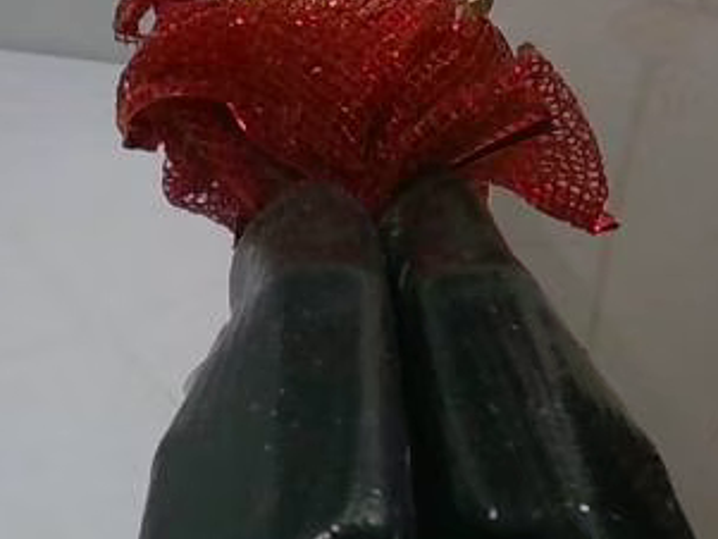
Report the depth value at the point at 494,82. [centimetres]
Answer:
roughly 10.8 cm
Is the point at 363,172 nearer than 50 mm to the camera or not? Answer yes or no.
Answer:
no
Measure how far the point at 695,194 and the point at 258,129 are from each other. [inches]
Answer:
roughly 29.3 in
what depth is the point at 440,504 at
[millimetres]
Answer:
roughly 63 mm
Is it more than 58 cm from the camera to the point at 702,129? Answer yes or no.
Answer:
yes
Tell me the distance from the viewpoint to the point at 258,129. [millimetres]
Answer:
roughly 105 mm
